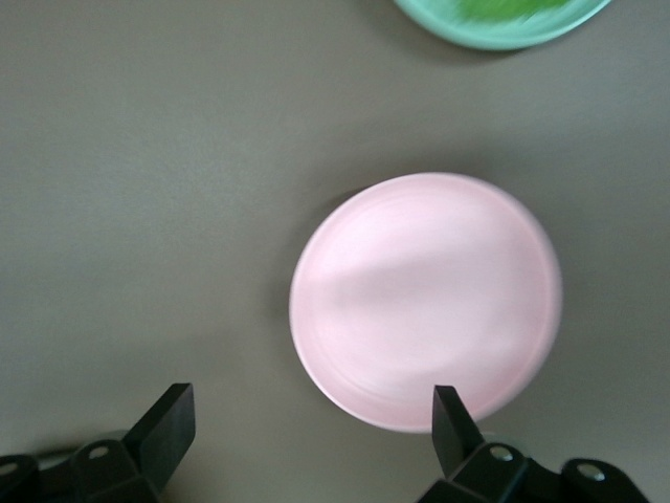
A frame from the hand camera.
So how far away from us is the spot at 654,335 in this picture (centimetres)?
33.4

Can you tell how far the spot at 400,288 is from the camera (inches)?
12.6

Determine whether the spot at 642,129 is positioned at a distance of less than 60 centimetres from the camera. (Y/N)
Y

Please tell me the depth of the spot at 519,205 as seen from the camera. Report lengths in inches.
12.3

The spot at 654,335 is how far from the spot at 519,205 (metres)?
0.163

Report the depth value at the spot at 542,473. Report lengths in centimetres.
10.4

